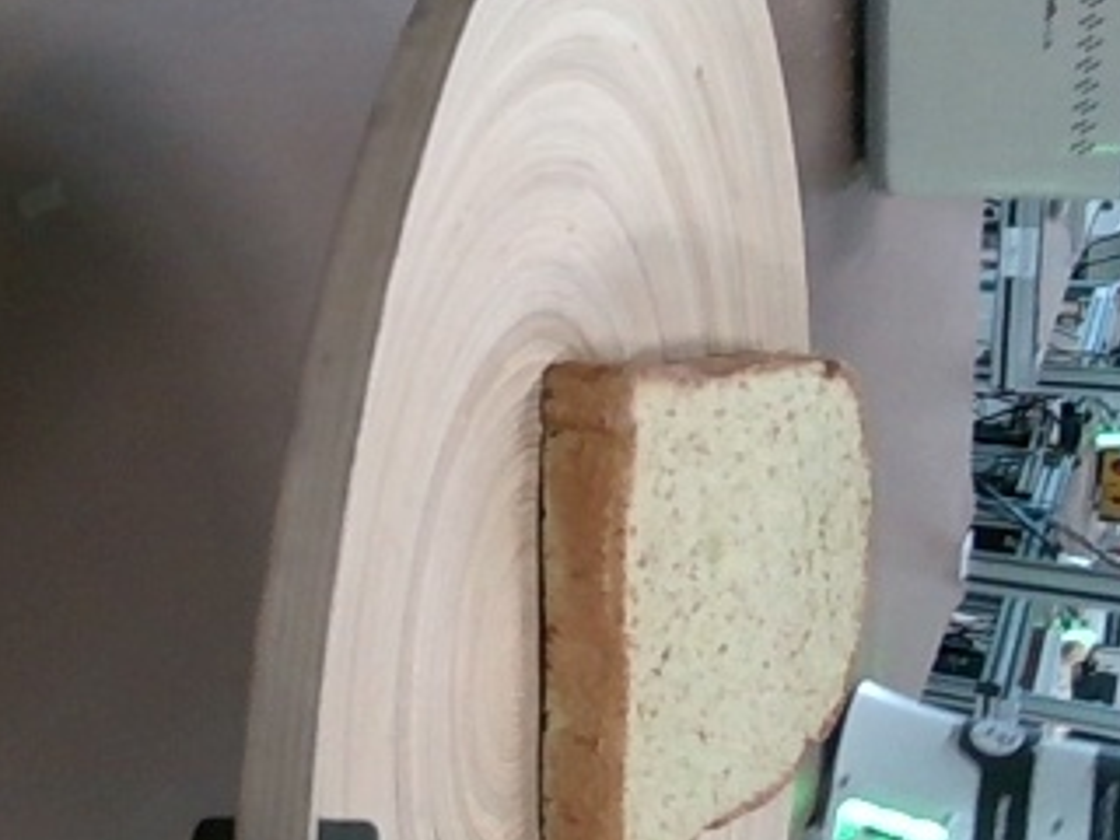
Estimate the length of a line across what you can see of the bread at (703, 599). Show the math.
Physical size ≈ 10.4 cm
Opposite edges: (703, 355), (703, 838)
Apparent size = 838 - 355 = 483 px
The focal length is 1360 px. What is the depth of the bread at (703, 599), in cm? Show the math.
Distance = focal length * physical size / apparent size = 1360 * 10.4 / 483 = 29.3 cm
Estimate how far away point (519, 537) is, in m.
0.26
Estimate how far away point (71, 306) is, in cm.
30.8
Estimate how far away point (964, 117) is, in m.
0.91
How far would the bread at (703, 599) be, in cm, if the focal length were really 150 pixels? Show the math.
Distance = focal length * physical size / apparent size = 150 * 10.4 / 483 = 3.2 cm
